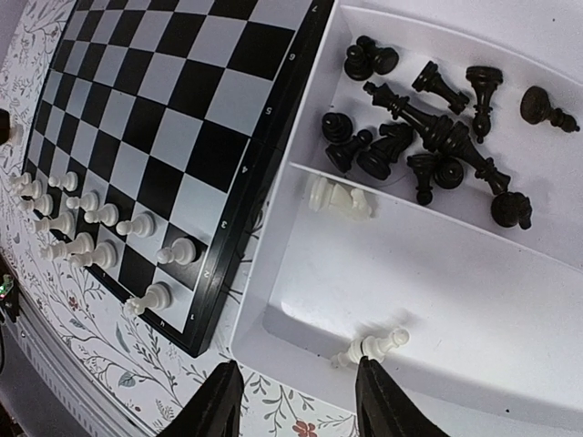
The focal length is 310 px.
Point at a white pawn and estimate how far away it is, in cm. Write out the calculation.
Location: (183, 252)
Opposite edges: (177, 238), (177, 262)
Size in pixels = 262 − 238 = 24 px
True size ≈ 1.3 cm
Distance = focal length × true size / size in pixels = 310 × 1.3 / 24 = 16.8 cm
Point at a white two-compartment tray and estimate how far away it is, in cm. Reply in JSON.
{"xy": [486, 296], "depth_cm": 13.7}
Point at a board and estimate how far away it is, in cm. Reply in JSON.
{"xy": [168, 100], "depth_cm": 17.2}
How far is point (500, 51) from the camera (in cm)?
10.2
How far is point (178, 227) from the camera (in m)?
0.174
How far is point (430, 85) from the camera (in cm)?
12.8
